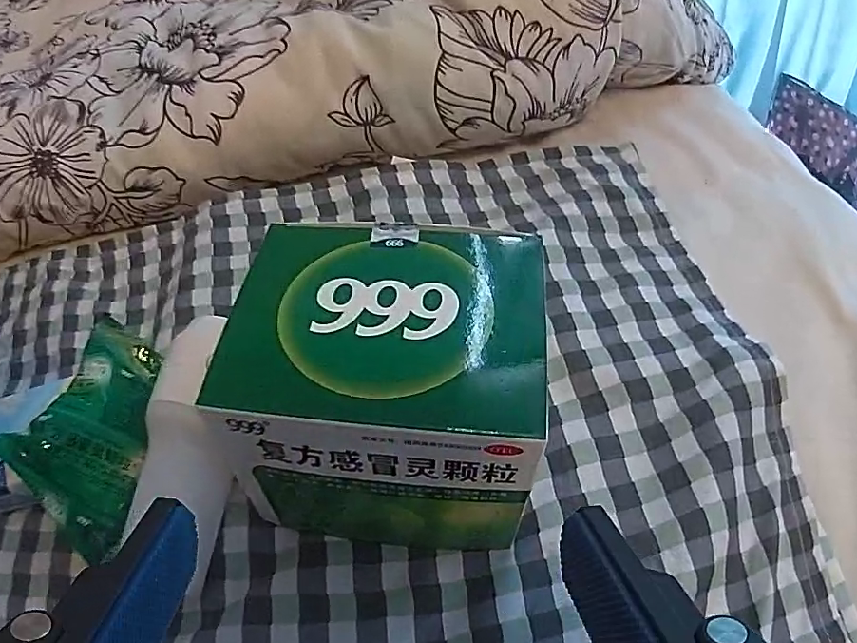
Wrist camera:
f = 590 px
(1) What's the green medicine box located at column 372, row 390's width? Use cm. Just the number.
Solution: 8.9
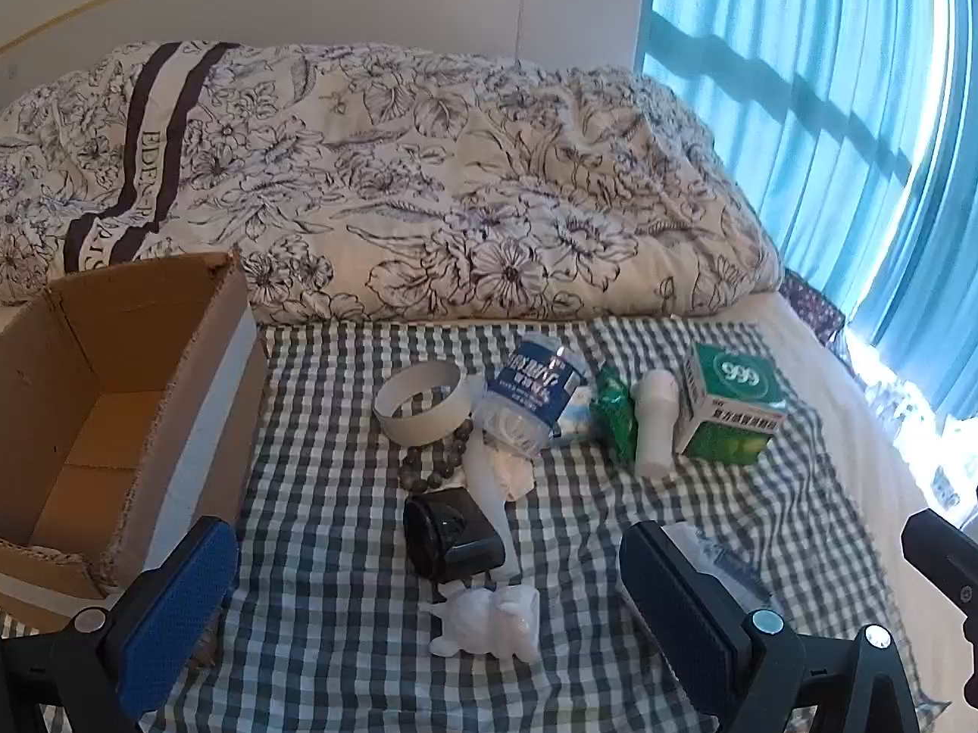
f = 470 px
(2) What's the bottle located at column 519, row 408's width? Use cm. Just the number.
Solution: 5.8
